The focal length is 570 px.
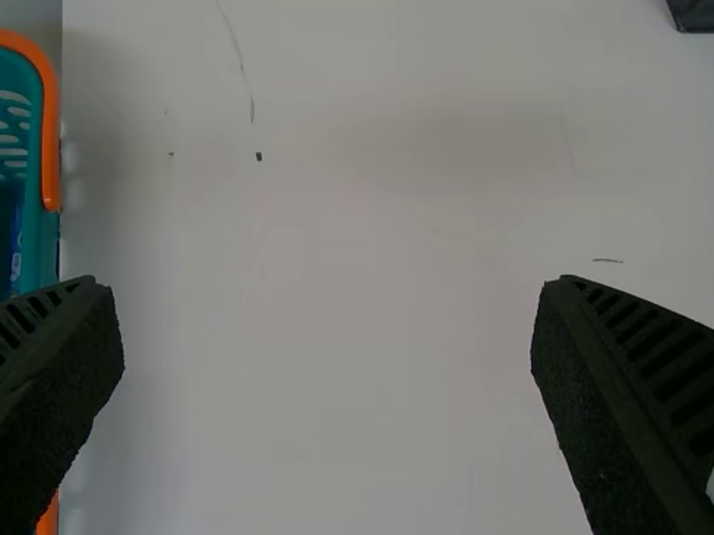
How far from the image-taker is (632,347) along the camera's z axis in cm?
9.1

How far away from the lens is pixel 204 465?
340mm

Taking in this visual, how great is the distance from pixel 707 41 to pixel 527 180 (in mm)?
220

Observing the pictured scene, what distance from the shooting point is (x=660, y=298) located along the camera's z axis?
0.403m

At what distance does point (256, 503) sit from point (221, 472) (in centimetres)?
2.7

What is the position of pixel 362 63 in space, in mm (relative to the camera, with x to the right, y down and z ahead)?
(4, -152, 418)

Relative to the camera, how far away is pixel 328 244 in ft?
1.251

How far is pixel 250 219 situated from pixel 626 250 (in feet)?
0.878

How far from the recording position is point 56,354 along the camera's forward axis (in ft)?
0.300

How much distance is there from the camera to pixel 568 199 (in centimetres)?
41.2

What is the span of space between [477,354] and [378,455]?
9.1 cm

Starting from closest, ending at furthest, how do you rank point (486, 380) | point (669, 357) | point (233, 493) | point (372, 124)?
point (669, 357) → point (233, 493) → point (486, 380) → point (372, 124)

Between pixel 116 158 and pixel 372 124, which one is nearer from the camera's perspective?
pixel 116 158

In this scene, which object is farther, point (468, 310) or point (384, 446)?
point (468, 310)

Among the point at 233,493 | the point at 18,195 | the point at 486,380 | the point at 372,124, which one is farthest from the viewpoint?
the point at 18,195

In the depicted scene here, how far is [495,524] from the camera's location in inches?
13.85

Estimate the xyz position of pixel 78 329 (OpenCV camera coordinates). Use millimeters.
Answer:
(-47, 11, 98)

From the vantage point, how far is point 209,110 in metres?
0.394

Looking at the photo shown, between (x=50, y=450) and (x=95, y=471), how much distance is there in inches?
10.88

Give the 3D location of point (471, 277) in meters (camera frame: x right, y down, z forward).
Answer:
(0.078, 0.006, 0.388)

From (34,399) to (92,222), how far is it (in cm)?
31.0

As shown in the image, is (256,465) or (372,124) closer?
(256,465)

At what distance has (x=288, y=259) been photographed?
0.375 metres
